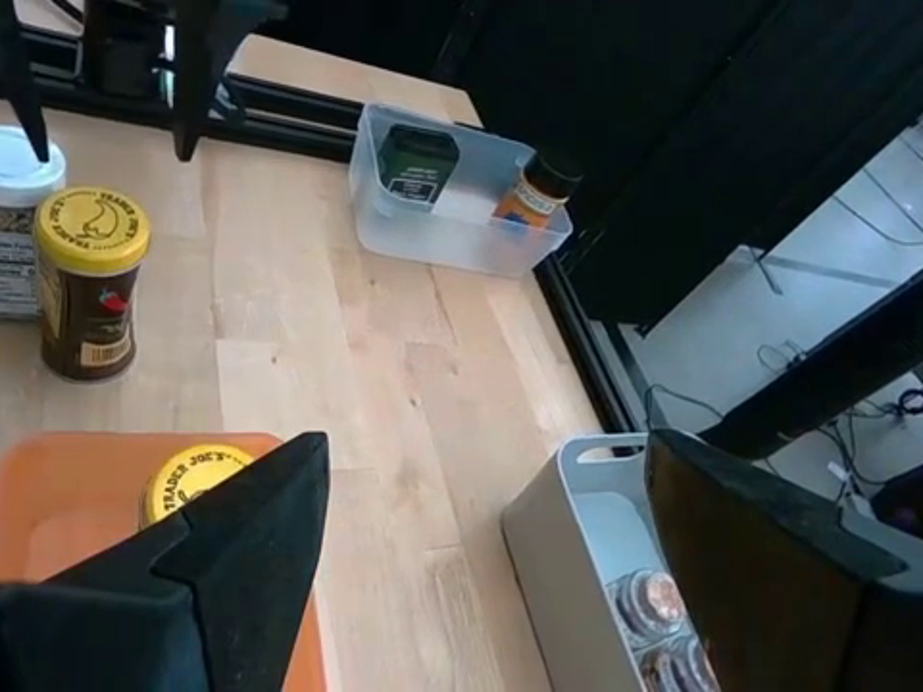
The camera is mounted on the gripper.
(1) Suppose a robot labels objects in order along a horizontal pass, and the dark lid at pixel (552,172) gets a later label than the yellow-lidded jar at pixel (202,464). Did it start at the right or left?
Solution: left
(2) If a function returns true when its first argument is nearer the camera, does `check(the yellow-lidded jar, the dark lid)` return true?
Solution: yes
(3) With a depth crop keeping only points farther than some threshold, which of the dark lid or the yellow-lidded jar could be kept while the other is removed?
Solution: the dark lid
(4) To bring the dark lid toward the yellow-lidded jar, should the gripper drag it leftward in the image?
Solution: yes
